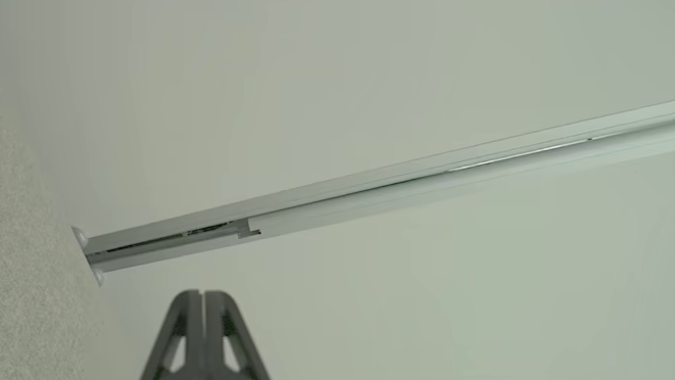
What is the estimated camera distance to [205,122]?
681mm

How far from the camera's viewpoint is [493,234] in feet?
2.782

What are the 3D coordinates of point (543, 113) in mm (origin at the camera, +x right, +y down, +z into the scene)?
(273, -99, 787)

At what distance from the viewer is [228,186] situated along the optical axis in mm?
726

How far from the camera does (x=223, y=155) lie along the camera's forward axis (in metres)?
0.705

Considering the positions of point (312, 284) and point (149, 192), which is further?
point (312, 284)

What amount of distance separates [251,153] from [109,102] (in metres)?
0.205

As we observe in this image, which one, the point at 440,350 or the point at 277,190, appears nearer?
the point at 277,190

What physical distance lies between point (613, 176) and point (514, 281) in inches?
8.09

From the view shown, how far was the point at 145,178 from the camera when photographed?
69.1 centimetres

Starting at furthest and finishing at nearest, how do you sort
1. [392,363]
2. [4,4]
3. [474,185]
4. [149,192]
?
[392,363], [474,185], [149,192], [4,4]

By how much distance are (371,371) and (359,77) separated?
517 mm

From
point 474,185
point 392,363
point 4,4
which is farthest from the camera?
point 392,363

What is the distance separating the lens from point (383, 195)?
786 millimetres

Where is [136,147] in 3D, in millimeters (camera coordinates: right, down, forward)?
(-277, -63, 672)

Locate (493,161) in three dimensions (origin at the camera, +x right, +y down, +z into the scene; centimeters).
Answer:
(21.7, -3.6, 80.4)

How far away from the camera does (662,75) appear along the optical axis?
0.800m

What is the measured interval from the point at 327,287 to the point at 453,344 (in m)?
0.264

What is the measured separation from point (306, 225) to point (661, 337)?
27.12 inches

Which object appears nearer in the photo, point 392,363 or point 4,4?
point 4,4

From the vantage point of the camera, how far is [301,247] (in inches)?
31.12

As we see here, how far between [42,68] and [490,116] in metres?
0.603

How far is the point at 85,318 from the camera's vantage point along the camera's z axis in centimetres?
33.8
